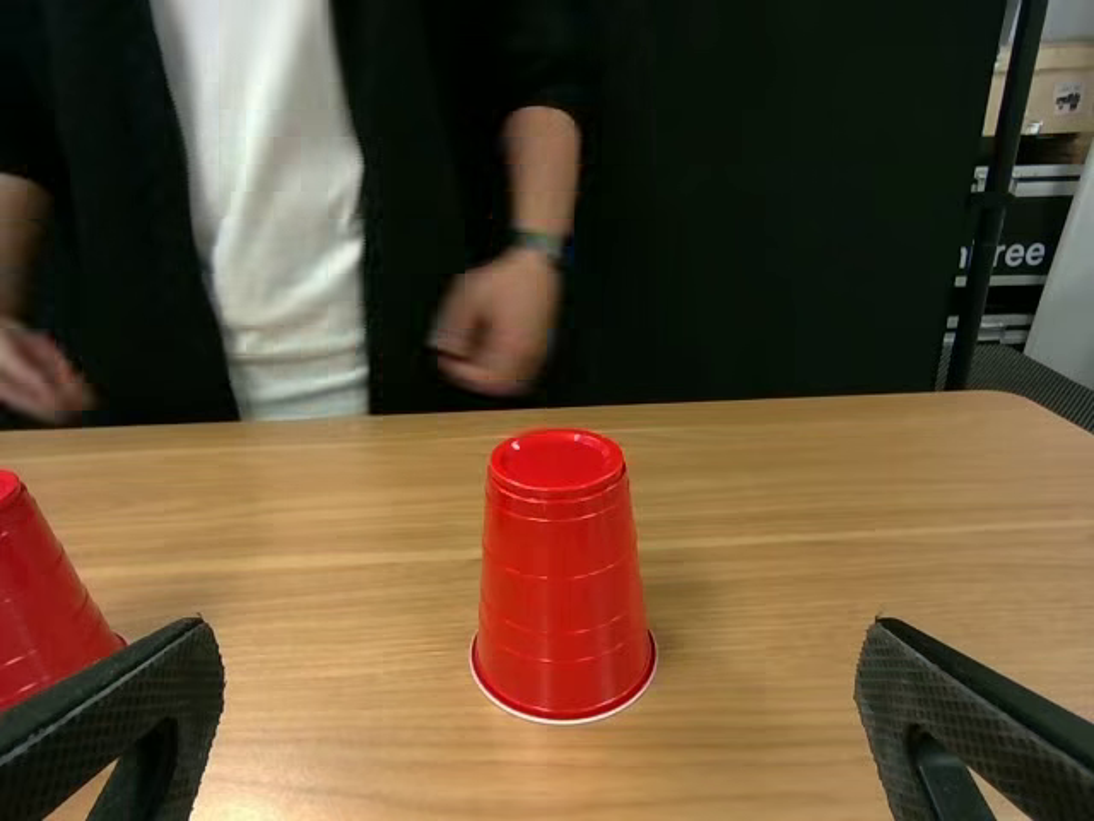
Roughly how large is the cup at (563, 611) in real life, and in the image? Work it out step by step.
Real span ≈ 13.6 cm
Opposite edges: (563, 430), (563, 722)
Apparent span = 722 - 430 = 292 px
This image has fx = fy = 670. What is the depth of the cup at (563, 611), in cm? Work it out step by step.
Distance = focal length × real span / apparent span = 670 × 13.6 / 292 = 31.2 cm
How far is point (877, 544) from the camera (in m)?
0.420
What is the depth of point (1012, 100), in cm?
95.7
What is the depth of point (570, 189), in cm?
61.4
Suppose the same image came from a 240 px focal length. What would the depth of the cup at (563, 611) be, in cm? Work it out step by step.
Distance = focal length × real span / apparent span = 240 × 13.6 / 292 = 11.2 cm
